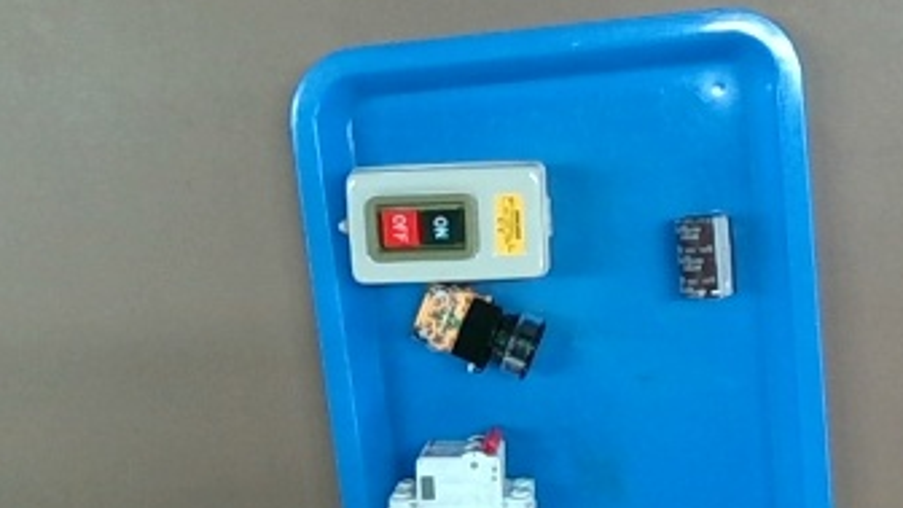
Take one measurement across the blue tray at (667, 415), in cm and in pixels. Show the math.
Real size ≈ 26.0 cm
Opposite edges: (322, 358), (817, 310)
Size in the image = √((817 - 322)² + (358 - 310)²) = 497 px
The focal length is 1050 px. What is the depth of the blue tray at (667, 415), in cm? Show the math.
Distance = focal length · real size / size in the image = 1050 · 26.0 / 497 = 54.9 cm
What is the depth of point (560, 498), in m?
0.590
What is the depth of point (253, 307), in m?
0.576
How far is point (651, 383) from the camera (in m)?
0.578
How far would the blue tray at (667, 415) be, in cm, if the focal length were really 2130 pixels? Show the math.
Distance = focal length · real size / size in the image = 2130 · 26.0 / 497 = 111.4 cm
